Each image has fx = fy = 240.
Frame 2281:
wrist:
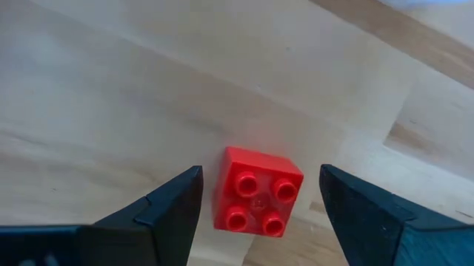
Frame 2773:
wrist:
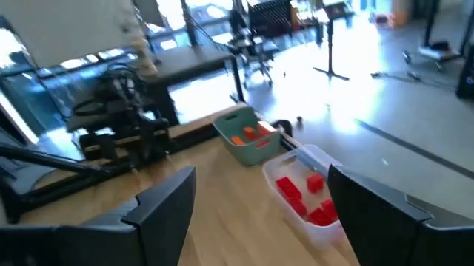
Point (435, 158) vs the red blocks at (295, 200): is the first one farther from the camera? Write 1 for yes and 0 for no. 1
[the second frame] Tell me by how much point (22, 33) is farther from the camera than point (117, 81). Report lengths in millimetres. 1818
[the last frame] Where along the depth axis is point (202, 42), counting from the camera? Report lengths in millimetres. 1519
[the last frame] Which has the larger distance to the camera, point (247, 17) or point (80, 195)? point (247, 17)
